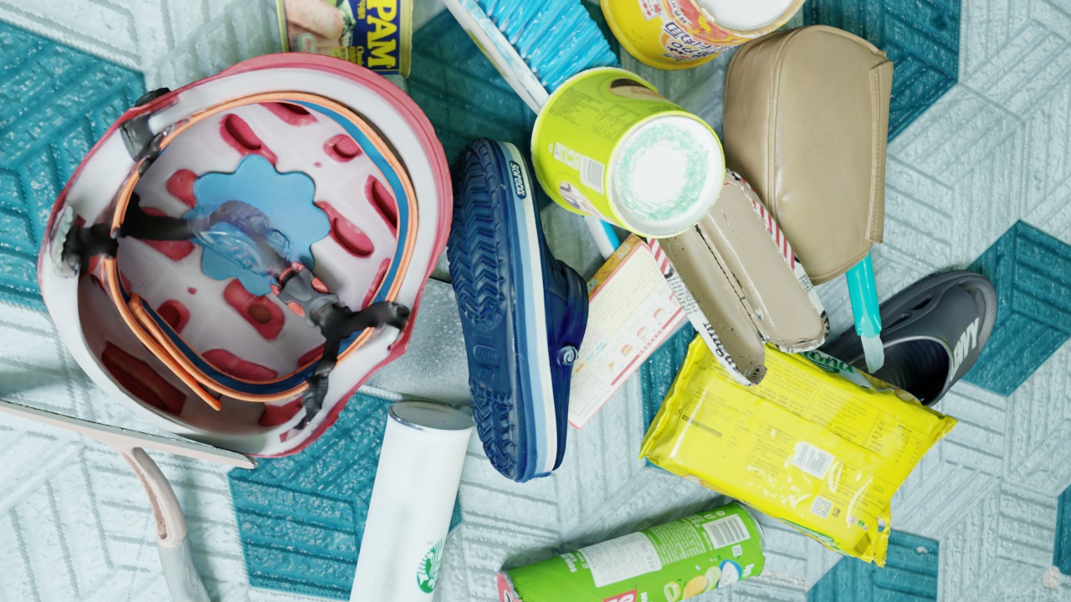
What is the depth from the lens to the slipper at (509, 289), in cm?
56.1
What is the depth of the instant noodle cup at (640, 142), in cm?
52.4
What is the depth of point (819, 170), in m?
0.588
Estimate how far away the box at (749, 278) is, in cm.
58.5
